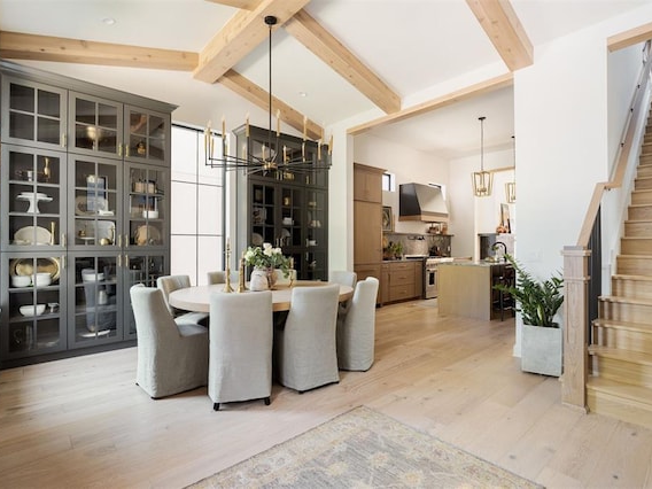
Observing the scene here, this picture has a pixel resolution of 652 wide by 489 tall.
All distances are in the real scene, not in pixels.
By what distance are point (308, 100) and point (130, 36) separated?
240 centimetres

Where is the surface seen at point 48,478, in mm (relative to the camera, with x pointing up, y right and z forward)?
(-1178, -1398, 1823)

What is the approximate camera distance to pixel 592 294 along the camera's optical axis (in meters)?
3.02

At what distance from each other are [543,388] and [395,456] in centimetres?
170

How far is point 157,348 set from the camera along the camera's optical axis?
2719 mm

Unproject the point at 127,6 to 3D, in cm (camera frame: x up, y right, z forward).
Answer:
(213, -177, 326)

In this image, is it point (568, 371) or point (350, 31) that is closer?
point (568, 371)

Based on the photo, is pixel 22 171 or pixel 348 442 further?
pixel 22 171

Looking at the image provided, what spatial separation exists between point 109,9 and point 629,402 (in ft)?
16.8

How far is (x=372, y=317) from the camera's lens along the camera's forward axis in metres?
3.43

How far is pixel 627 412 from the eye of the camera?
2.50m

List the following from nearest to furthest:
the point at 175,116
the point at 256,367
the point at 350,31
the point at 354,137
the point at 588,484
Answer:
1. the point at 588,484
2. the point at 256,367
3. the point at 350,31
4. the point at 175,116
5. the point at 354,137

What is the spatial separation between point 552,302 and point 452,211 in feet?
19.4

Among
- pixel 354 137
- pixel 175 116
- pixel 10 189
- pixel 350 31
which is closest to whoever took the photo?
pixel 10 189

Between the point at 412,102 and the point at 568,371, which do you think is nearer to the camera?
the point at 568,371

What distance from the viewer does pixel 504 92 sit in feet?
17.2

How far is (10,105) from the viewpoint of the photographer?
131 inches

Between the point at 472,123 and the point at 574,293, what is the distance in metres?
4.66

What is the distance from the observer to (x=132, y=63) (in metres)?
4.00

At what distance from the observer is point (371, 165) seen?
7219 mm

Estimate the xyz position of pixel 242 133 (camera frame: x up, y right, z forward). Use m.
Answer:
(1.55, -1.17, 5.15)

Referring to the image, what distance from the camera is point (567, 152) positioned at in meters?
3.56

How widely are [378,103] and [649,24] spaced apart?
271 centimetres
